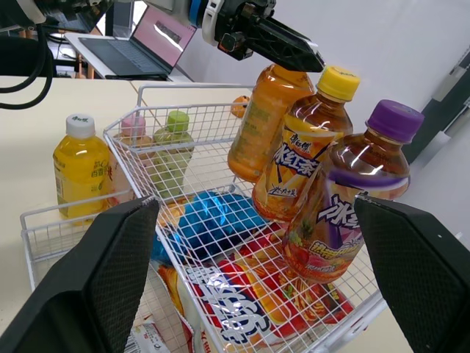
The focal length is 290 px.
- Which side of the white cap at (x=81, y=124) is the lime cap at (x=338, y=82) on, right or left?
[A] right
[B] left
- A
- If the white cap at (x=81, y=124) were exchanged with the lime cap at (x=338, y=82), would the white cap at (x=81, y=124) have to travel leftward in the camera's view?
[A] no
[B] yes
- A
- Suppose someone insists the laptop is not farther from the camera than the lime cap at (x=338, y=82). Are they right or wrong?
[A] right
[B] wrong
- B
- If this photo were turned upside down, which would then appear lower in it: the white cap at (x=81, y=124) or the laptop?
[A] the white cap
[B] the laptop
- B
